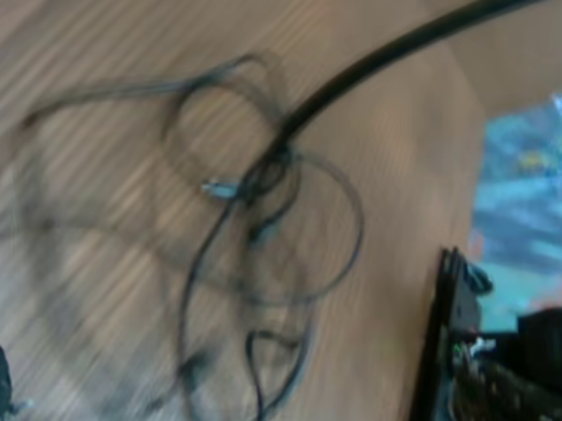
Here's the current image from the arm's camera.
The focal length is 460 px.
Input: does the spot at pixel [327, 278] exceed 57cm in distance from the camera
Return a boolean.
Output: false
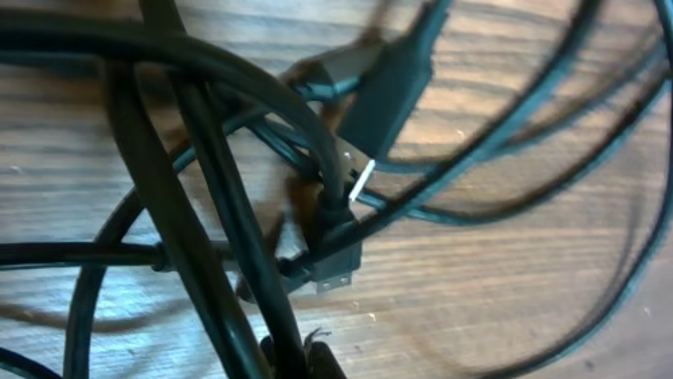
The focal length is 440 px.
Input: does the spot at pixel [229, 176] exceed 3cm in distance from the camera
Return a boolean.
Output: true
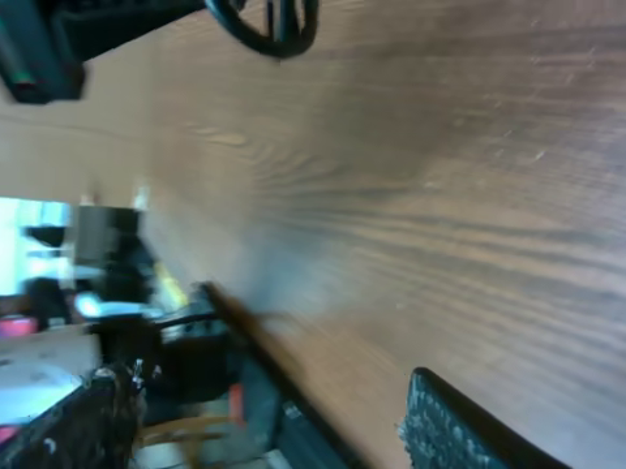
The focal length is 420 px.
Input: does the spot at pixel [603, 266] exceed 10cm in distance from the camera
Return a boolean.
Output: true
